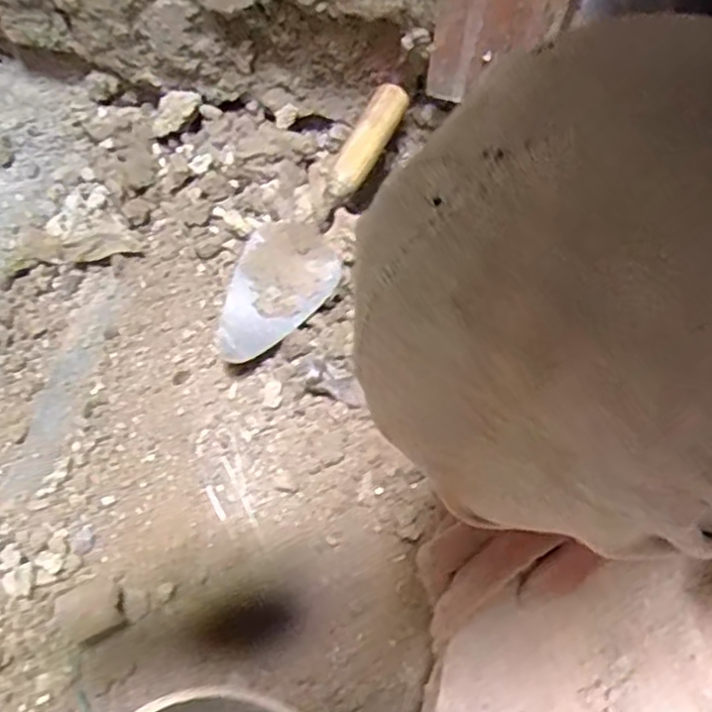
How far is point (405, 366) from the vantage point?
0.156m

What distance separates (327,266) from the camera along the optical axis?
0.655 m

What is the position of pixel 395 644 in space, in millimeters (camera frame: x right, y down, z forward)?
(29, 216, 527)

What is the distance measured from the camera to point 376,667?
527 millimetres

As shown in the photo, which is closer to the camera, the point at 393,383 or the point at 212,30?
the point at 393,383

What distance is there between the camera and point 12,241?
75.5cm

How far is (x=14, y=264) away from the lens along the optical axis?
28.62 inches

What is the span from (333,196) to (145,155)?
271 mm

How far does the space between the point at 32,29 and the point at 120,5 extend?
0.137 meters

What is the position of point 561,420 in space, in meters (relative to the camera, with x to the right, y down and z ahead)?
(0.038, 0.012, 0.131)

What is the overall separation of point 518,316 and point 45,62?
2.801 ft

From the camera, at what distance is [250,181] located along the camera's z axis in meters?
0.697

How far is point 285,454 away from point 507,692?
242 millimetres

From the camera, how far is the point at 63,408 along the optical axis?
0.639 meters

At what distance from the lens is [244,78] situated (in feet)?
2.419

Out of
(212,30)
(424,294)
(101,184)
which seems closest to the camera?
(424,294)

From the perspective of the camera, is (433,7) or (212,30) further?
(212,30)

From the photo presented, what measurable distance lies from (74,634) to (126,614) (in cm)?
4.6

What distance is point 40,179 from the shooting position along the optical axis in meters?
0.809

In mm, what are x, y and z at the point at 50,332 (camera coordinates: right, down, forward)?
(-305, -23, 701)

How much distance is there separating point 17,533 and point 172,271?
280 mm

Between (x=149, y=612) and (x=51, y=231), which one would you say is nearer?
(x=149, y=612)

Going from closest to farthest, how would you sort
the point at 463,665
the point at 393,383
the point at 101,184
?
the point at 393,383 < the point at 463,665 < the point at 101,184
